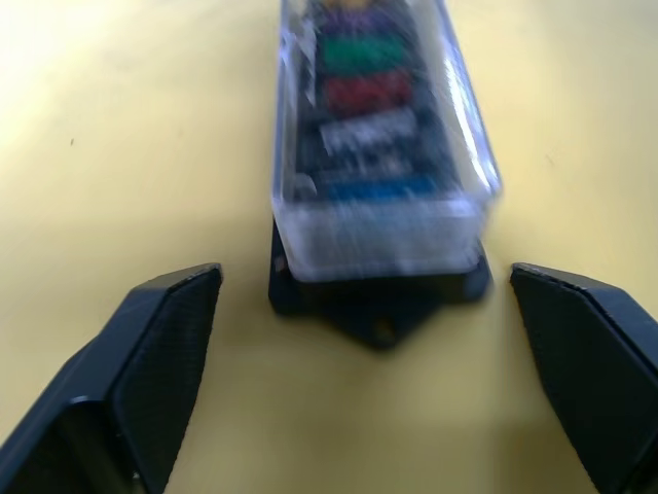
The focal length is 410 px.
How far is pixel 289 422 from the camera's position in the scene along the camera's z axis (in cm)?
8.5

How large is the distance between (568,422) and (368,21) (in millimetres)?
100

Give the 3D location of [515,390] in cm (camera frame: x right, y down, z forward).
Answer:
(4.0, 3.1, 8.6)

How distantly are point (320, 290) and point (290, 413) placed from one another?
2.7cm

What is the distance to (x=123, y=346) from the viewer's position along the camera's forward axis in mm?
61

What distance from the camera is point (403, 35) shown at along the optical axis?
0.321 feet

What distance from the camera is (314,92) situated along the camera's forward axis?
0.297 feet

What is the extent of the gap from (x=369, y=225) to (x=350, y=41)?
53mm

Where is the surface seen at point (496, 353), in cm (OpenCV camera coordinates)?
(3.8, 2.5, 9.2)

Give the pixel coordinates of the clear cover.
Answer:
(380,145)

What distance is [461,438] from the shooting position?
0.081 m

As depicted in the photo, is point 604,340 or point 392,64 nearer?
point 604,340

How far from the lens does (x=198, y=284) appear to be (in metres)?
0.086

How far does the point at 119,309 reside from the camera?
0.069 m

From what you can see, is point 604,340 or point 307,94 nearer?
point 604,340

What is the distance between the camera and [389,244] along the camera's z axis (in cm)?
7.6

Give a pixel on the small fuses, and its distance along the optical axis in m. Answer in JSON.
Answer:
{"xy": [364, 89], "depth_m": 0.089}

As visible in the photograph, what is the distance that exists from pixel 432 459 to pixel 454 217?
48 millimetres
